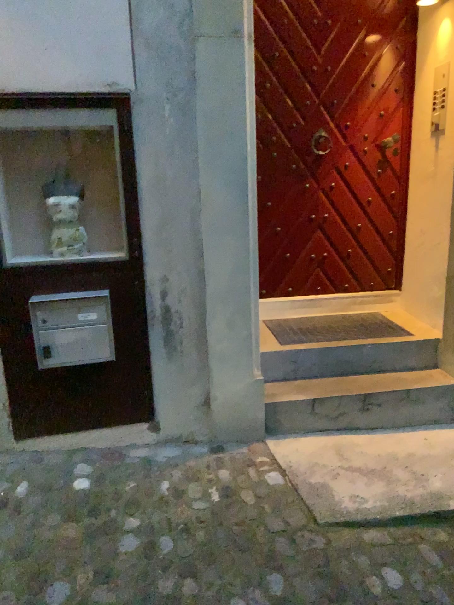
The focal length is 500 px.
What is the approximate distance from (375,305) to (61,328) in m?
2.10

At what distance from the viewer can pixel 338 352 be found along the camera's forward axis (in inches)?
111

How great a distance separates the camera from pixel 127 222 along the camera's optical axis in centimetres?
221

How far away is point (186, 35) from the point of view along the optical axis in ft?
6.83

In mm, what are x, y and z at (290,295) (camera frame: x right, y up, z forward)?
(441, 3, 3406)

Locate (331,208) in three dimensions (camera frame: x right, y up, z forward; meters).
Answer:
(0.69, 0.58, 3.31)

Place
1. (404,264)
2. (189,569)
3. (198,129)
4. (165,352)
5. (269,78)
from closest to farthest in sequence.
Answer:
(189,569) → (198,129) → (165,352) → (269,78) → (404,264)

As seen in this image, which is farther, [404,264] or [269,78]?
[404,264]

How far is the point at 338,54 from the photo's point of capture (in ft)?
10.1

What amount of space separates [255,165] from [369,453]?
1800 millimetres

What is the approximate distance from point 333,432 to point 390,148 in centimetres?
186

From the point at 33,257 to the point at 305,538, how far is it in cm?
165

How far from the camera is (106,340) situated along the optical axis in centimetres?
223

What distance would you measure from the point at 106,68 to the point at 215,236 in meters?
0.82

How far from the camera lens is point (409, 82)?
10.3 feet

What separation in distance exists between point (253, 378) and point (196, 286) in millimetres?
551

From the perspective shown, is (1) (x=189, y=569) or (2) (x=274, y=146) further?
(2) (x=274, y=146)

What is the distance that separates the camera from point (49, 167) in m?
2.28

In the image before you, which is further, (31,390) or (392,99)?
(392,99)

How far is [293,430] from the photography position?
8.46ft

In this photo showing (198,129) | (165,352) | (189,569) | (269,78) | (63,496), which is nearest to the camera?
(189,569)

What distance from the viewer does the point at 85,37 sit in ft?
6.56

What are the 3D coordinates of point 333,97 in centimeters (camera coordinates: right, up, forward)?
(67, 125, 314)
